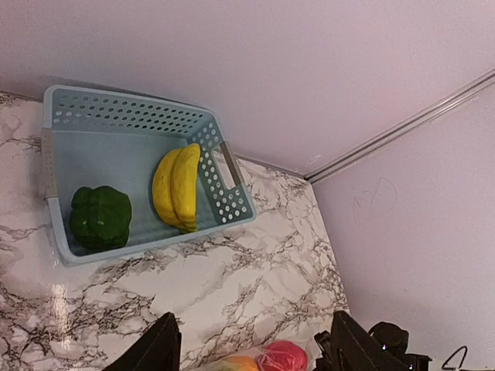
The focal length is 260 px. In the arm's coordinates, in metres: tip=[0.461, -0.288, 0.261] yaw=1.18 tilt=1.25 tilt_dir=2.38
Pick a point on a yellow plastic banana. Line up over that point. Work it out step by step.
Yellow plastic banana: at (184, 173)
Spot straight below the gripper: (94, 331)
Error right in the image ≈ 0.050 m
Error up in the image ≈ 0.223 m
Image right, in the arm's axes = (cos(yaw), sin(yaw)) = (cos(1.18), sin(1.18)) = (0.381, 0.925)
Image up, in the arm's axes = (-sin(yaw), cos(yaw)) = (-0.925, 0.381)
Move = error right × image right + error up × image up = 0.050 × (0.381, 0.925) + 0.223 × (-0.925, 0.381) = (-0.187, 0.131) m
New position = tip + move = (0.461, -0.288) + (-0.187, 0.131) = (0.274, -0.157) m
Distance to move = √((-0.187)² + 0.131²) = 0.228 m
Already lined up (within 0.02 m)? 0.228 ≥ 0.02, so no
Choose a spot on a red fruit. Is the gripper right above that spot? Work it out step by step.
Red fruit: at (282, 355)
Spot straight below the gripper: (94, 331)
Error right in the image ≈ 0.268 m
Error up in the image ≈ -0.005 m
Image right, in the arm's axes = (cos(yaw), sin(yaw)) = (cos(1.18), sin(1.18)) = (0.381, 0.925)
Image up, in the arm's axes = (-sin(yaw), cos(yaw)) = (-0.925, 0.381)
Move = error right × image right + error up × image up = 0.268 × (0.381, 0.925) + (-0.005) × (-0.925, 0.381) = (0.107, 0.246) m
New position = tip + move = (0.461, -0.288) + (0.107, 0.246) = (0.568, -0.042) m
Distance to move = √(0.107² + 0.246²) = 0.268 m
Lined up (within 0.02 m)? 0.268 ≥ 0.02, so no
